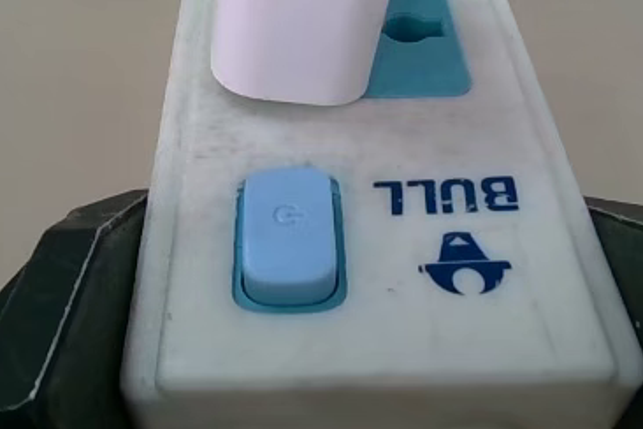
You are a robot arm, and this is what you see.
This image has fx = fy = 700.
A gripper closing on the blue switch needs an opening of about 12 millimetres.
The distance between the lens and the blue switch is 80 millimetres.
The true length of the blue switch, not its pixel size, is 18 millimetres.
